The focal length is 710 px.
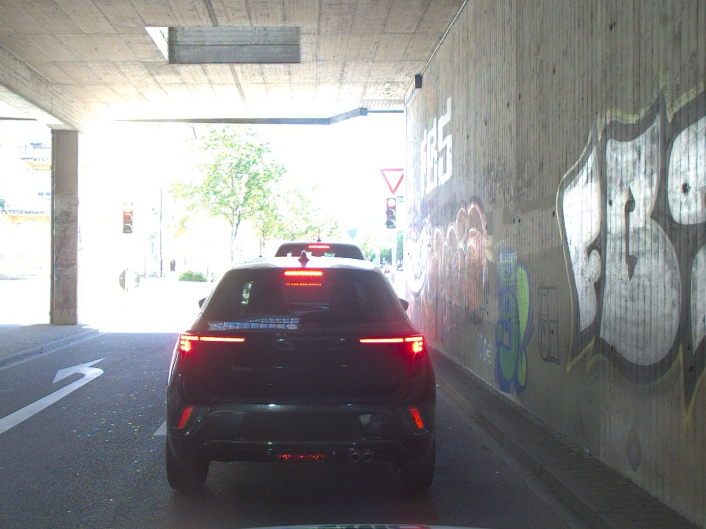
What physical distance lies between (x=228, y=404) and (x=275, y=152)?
51.6 m

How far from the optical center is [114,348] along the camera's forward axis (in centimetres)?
1219

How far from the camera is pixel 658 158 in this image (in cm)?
459

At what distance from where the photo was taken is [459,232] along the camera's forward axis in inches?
413

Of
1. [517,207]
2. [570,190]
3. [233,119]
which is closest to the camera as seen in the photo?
[570,190]

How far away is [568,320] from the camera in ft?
20.1

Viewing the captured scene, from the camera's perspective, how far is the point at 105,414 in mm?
6910

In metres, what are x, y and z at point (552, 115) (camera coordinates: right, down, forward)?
(1.82, -1.30, 6.53)

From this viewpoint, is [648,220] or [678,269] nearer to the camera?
[678,269]

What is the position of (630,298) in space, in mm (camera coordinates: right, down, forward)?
(1915, 221, 4968)

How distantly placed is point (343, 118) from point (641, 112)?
1273 cm

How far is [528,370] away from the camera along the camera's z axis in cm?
720

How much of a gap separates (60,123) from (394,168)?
29.4ft

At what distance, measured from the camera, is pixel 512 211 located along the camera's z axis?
7.78 m

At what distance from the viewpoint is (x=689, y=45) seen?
4.22m

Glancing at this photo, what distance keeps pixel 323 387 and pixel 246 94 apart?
454 inches

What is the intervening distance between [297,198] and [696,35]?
2494 inches

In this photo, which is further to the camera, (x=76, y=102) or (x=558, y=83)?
(x=76, y=102)

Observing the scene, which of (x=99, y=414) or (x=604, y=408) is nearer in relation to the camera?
(x=604, y=408)

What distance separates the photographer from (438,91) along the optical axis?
1203cm

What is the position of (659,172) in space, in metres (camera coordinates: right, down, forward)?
(1.94, -0.56, 4.57)

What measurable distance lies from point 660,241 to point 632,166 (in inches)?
25.7

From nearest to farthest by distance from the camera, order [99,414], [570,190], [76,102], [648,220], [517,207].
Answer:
[648,220] < [570,190] < [99,414] < [517,207] < [76,102]
